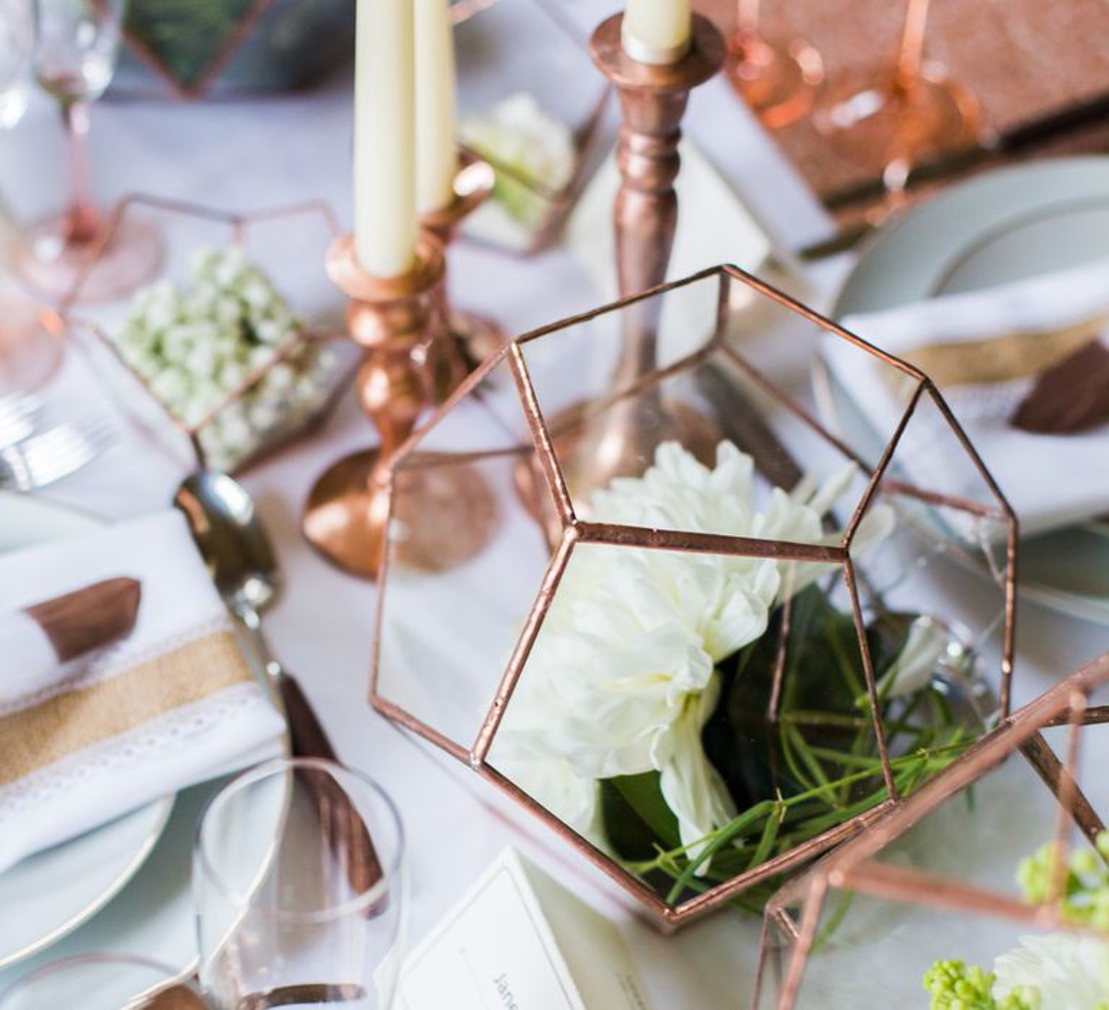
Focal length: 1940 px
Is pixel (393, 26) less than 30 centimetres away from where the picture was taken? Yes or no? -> No.
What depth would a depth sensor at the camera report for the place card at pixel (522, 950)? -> Looks like 56.2 centimetres.
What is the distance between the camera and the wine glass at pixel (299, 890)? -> It's roughly 59.3 centimetres from the lens.
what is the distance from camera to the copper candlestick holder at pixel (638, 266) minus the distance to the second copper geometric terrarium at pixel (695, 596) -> Something like 12.1 centimetres.
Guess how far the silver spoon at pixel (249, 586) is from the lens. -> Looks like 70.1 centimetres.
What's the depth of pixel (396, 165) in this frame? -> That's 61.0 centimetres.
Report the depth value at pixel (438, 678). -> Around 60.3 centimetres.
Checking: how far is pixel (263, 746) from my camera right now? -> It's roughly 61.7 centimetres from the lens.
